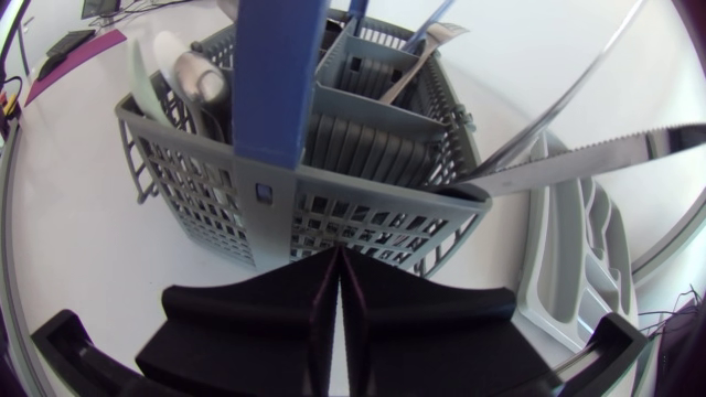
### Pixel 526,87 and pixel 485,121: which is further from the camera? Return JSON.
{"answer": "pixel 526,87"}

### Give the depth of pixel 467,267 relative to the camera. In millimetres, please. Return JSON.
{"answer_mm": 194}

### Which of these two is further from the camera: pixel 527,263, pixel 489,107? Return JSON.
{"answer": "pixel 489,107"}

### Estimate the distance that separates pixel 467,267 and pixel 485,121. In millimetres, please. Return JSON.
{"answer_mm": 307}

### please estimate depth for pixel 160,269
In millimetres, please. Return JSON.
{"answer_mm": 137}

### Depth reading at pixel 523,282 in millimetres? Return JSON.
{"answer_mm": 164}

